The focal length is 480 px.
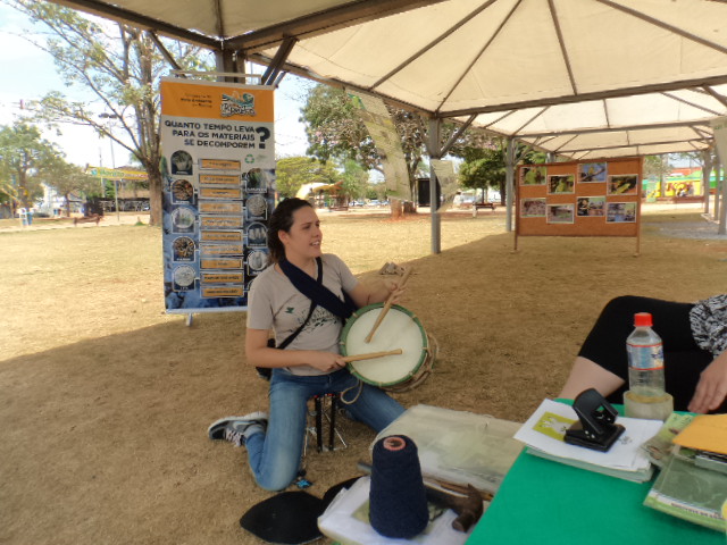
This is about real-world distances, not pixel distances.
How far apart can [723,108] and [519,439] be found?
1155 centimetres

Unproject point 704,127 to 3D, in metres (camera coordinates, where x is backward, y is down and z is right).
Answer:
(-12.79, -3.86, 9.11)

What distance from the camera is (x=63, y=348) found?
448cm

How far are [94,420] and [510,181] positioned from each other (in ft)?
43.0

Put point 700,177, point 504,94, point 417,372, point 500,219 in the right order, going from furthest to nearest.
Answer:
point 700,177 → point 500,219 → point 504,94 → point 417,372

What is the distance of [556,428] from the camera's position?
1.24 meters

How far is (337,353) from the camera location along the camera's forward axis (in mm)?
2480

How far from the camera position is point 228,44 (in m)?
4.60

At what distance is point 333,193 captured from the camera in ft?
201

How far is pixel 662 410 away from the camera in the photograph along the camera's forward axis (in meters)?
1.33

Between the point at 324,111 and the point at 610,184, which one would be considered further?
the point at 324,111

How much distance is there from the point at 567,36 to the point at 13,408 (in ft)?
21.7

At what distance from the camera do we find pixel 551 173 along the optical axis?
941 centimetres

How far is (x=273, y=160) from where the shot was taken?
4270 millimetres

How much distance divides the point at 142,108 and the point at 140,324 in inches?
724

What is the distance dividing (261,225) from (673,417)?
3662 mm

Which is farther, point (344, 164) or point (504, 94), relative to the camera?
point (344, 164)

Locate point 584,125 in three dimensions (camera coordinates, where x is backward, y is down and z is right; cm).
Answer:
(-1177, -361, 542)

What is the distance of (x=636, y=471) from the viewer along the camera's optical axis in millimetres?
1041

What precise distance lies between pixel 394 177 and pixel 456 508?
3.63 metres

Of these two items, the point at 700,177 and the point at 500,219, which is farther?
the point at 700,177

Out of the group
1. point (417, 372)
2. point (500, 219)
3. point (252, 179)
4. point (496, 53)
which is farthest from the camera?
point (500, 219)

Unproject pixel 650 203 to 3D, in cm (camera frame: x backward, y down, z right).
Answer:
(-3991, -572, 2388)
